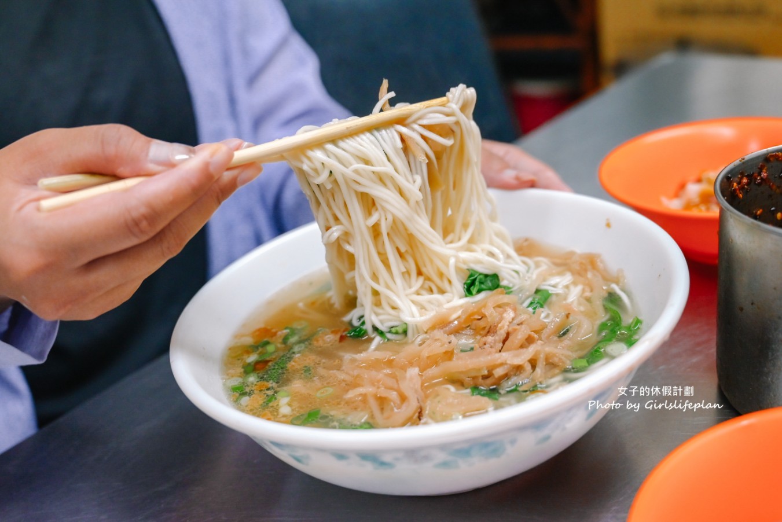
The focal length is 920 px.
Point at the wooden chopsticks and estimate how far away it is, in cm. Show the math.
Location: (245, 155)
Endpoints: (38, 202), (445, 102)
Size in pixels = √((445 - 38)² + (202 - 102)²) = 419 px
Actual size ≈ 16.8 cm
Depth = focal length × actual size / size in pixels = 920 × 16.8 / 419 = 36.9 cm
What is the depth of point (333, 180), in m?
0.411
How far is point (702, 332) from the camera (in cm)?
42.2
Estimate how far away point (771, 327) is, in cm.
33.2
